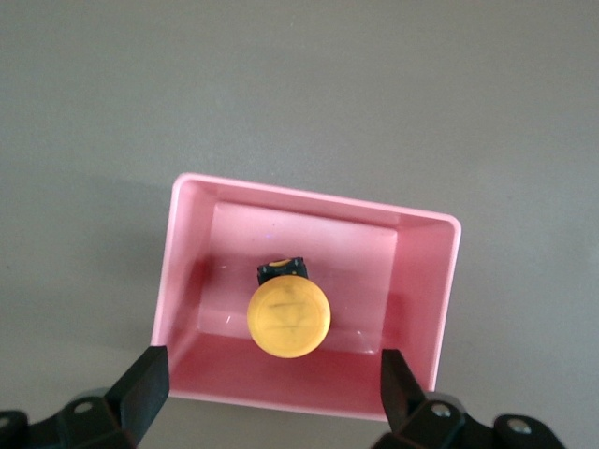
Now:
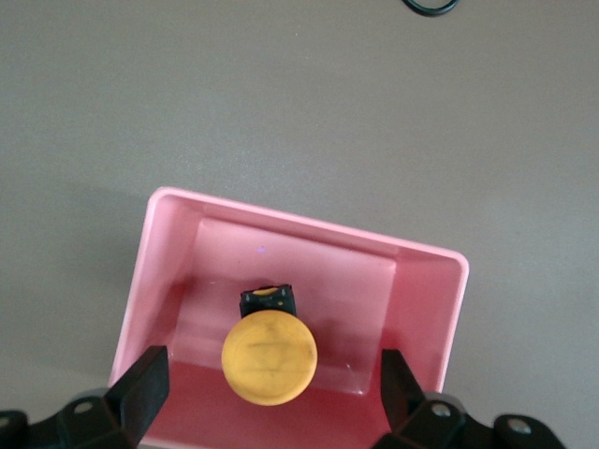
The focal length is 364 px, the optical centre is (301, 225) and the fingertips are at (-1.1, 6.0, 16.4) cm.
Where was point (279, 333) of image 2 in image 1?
[296, 294]
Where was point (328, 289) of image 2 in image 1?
[337, 260]
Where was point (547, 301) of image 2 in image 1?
[541, 260]
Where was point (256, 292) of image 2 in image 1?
[272, 264]
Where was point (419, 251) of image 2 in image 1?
[416, 216]
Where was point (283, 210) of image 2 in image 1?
[292, 187]
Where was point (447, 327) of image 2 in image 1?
[444, 287]
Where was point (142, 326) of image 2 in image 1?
[174, 299]
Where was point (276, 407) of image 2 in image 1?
[297, 359]
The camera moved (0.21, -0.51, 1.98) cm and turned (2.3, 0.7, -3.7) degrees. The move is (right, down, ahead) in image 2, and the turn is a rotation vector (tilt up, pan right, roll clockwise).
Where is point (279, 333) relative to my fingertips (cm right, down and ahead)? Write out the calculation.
In image 1: (296, 294)
Lens distortion: small
With the camera's turn undone = (296, 294) rotated by (-2.3, -0.7, 3.7) degrees = (287, 309)
Parallax in y = 309 − 333 = -24 px
Pixels from centre = 309 − 225 = 84 px
Depth = (focal length × move down − pixels from centre × move ahead) / parallax = (364 × (-0.51) − 84 × 1.98) / (-24) = (-185.64 − 166.32) / (-24) = -351.96 / (-24) = 14.7 cm
Right of the camera = (x − centre x) × depth / focal length = (279 − 301) × 14.7 / 364 = -0.9 cm
Down from the camera = (y − centre y) × depth / focal length = (333 − 225) × 14.7 / 364 = 4.4 cm
From the fingertips = (right, down, depth) − fingertips = (-0.9, 4.4, 14.7) − (-1.1, 6.0, 16.4) = (0.2, -1.6, -1.7) cm
Between the fingers? maybe
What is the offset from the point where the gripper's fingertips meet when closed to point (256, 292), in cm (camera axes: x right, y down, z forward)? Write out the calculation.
In image 1: (272, 264)
Lens distortion: small
With the camera's turn undone = (272, 264) rotated by (-2.3, -0.7, 3.7) degrees = (264, 277)
Parallax in y = 277 − 292 = -15 px
Pixels from centre = 277 − 225 = 52 px
Depth = (focal length × move down − pixels from centre × move ahead) / parallax = (364 × (-0.51) − 52 × 1.98) / (-15) = (-185.64 − 102.96) / (-15) = -288.6 / (-15) = 19.2 cm
Right of the camera = (x − centre x) × depth / focal length = (256 − 301) × 19.2 / 364 = -2.4 cm
Down from the camera = (y − centre y) × depth / focal length = (292 − 225) × 19.2 / 364 = 3.5 cm
From the fingertips = (right, down, depth) − fingertips = (-2.4, 3.5, 19.2) − (-1.1, 6.0, 16.4) = (-1.3, -2.5, 2.8) cm
Between the fingers? no
